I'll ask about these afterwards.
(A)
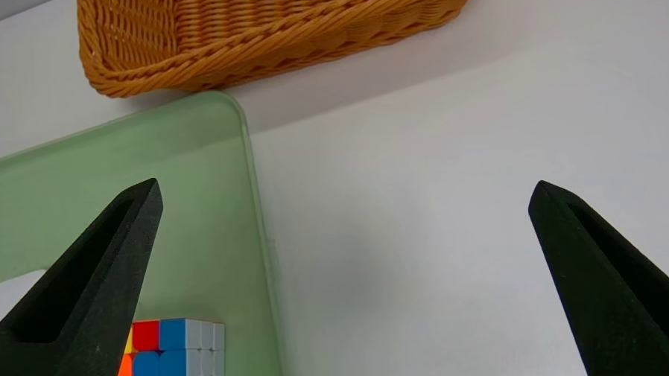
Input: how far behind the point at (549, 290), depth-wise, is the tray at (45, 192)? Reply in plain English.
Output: The difference in camera distance, the tray at (45, 192) minus the point at (549, 290), is 3.8in.
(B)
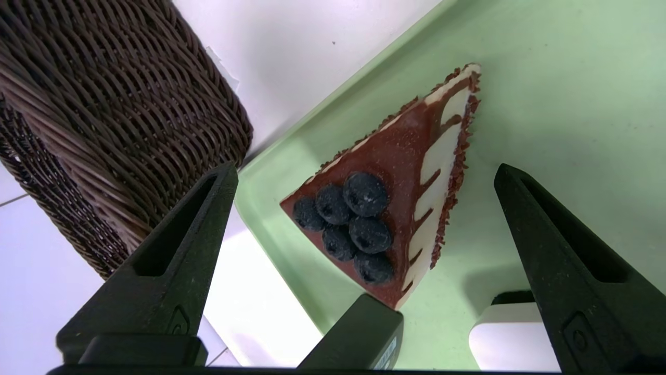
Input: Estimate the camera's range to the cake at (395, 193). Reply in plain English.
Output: Seen from the camera, the cake at (395, 193) lies at a depth of 4.2in.
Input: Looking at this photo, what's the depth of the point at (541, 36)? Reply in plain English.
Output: The point at (541, 36) sits 4.0in from the camera.
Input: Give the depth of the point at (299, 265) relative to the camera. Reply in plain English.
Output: As far as I can tell, the point at (299, 265) is 10.6in from the camera.
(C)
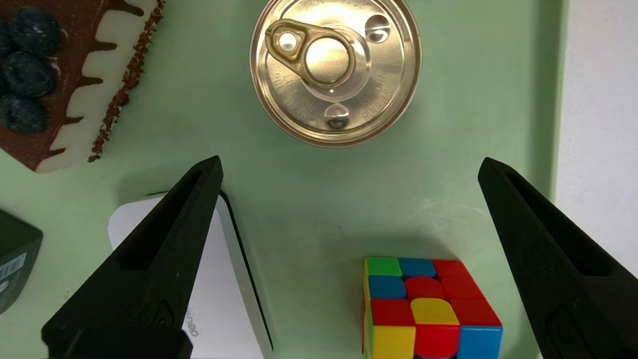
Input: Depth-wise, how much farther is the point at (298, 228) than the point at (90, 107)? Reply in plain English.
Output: The distance from the camera to the point at (298, 228) exceeds that to the point at (90, 107) by 1.7in.
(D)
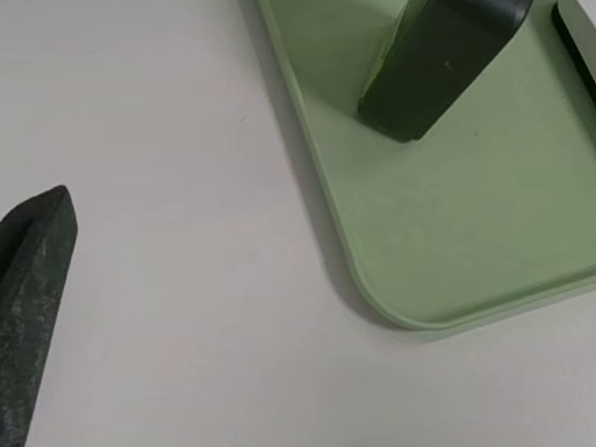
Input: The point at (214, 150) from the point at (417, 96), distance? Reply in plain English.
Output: The Euclidean distance from the point at (214, 150) to the point at (417, 96) measures 3.6in.
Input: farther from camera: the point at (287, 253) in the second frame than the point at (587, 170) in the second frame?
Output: yes
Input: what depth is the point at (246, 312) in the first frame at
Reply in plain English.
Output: As far as I can tell, the point at (246, 312) in the first frame is 13.0in from the camera.
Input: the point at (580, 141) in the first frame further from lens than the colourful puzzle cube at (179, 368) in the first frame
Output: yes
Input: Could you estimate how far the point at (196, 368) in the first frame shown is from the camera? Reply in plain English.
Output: The z-distance from the camera to the point at (196, 368) in the first frame shown is 11.1in.
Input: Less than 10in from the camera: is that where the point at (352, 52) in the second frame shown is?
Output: yes
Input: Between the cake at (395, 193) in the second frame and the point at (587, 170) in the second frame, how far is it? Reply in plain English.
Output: The distance from the point at (587, 170) in the second frame to the cake at (395, 193) in the second frame is 2.5in.
